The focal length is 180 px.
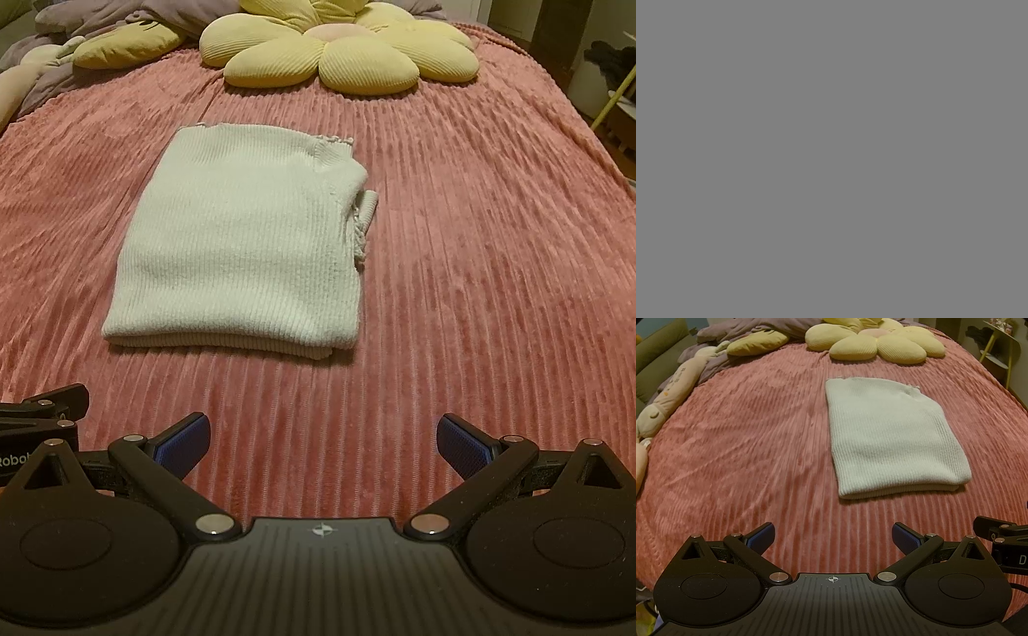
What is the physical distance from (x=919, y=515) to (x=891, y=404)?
200 mm

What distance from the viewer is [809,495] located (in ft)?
0.861

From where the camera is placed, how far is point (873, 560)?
0.680ft

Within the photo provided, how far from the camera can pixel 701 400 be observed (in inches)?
20.05

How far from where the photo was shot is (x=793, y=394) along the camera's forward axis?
419 millimetres

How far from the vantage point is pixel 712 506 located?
273 millimetres

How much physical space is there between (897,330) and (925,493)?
72.5cm

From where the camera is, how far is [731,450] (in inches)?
13.46

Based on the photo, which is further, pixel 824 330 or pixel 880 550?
pixel 824 330

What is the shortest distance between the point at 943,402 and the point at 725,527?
0.511 metres

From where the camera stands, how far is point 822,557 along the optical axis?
216mm

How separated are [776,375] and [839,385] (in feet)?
0.872

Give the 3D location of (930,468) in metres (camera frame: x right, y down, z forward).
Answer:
(0.137, -0.015, 0.231)

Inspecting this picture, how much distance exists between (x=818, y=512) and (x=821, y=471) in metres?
0.066

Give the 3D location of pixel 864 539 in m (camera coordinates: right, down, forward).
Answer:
(0.040, 0.075, 0.222)

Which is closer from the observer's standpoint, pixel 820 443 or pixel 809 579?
pixel 809 579

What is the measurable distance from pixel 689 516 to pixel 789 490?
0.216 metres

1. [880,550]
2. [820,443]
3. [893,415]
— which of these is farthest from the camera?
[820,443]

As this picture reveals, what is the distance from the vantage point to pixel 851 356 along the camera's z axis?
0.453 meters

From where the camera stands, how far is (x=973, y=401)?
0.334 meters

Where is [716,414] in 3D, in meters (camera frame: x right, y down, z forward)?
(-0.337, -0.190, 0.432)

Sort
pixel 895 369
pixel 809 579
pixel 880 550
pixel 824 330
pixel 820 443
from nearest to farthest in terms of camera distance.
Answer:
1. pixel 809 579
2. pixel 880 550
3. pixel 820 443
4. pixel 895 369
5. pixel 824 330

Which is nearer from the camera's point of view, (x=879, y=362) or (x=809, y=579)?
(x=809, y=579)
